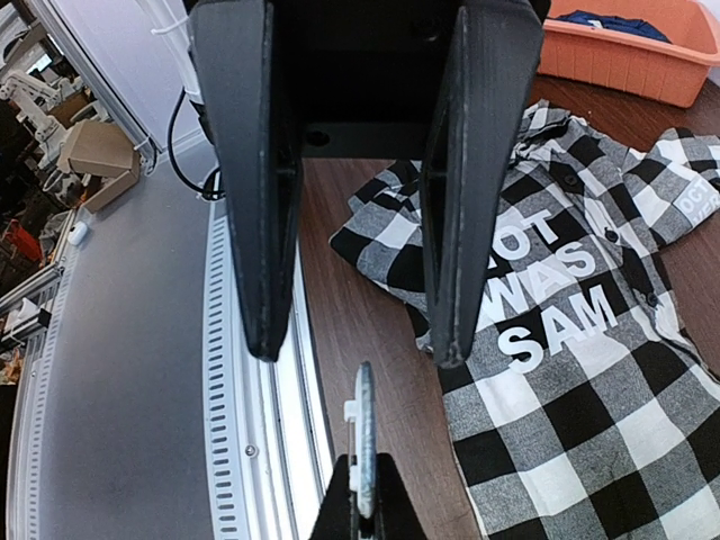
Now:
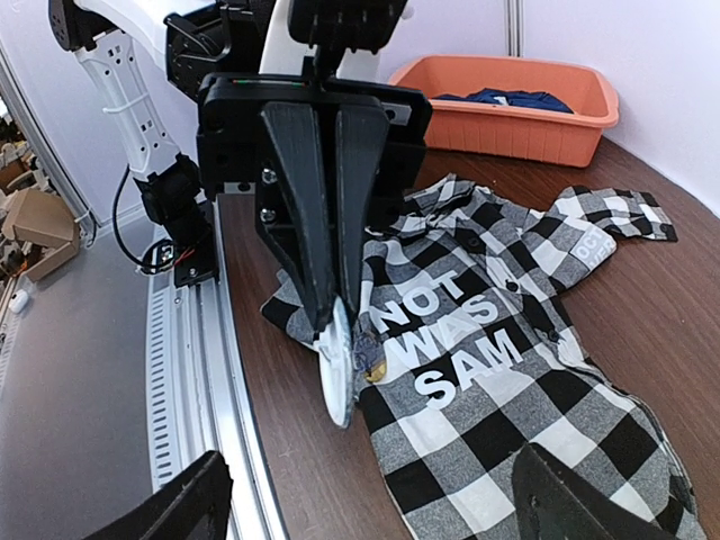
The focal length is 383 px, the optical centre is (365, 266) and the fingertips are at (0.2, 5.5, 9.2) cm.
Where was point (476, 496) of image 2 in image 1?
[549, 477]
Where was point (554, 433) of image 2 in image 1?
[643, 417]
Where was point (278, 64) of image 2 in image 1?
out of view
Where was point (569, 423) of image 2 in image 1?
[660, 407]
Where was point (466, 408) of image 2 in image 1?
[552, 376]
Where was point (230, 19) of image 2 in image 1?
out of view
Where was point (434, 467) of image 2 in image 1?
[509, 440]
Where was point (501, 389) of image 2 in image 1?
[593, 358]
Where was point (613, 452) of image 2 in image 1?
[700, 449]
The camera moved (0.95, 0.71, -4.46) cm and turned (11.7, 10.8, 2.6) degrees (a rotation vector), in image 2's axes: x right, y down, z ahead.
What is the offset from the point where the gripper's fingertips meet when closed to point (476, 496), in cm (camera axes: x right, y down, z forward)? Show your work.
Same point in image 1: (549, 477)
Lens distortion: noticeable, but triangulation still works here
Without the rotation = (549, 477) rotated by (-11.7, -10.8, -2.6) degrees = (497, 563)
Shift in y = 563 - 496 = 67 px
Pixels from centre = 563 - 266 = 297 px
Depth = (focal length · move down - pixels from centre · move ahead) / shift = (383 · 0.71 - 297 · (-4.46)) / 67 = (271.93 - (-1324.62)) / 67 = 1596.55 / 67 = 23.8 cm
Right of the camera ≈ 8.1 cm
Down from the camera ≈ 16.9 cm
From the fingertips = (right, down, depth) - fingertips = (8.1, 16.9, 23.8) - (0.2, 5.5, 9.2) = (7.9, 11.4, 14.6) cm
If I closed now, would that point be between the fingertips? no
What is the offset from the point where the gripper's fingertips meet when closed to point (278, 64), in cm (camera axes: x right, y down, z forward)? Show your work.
Same point in image 1: out of view, so can't triangulate
Estimated depth ≈ 14.1 cm
Right of the camera ≈ -3.6 cm
Down from the camera ≈ -8.4 cm
From the fingertips = (right, down, depth) - fingertips = (-3.6, -8.4, 14.1) - (0.2, 5.5, 9.2) = (-3.8, -13.9, 4.9) cm
If I closed now, would that point be between the fingertips? no
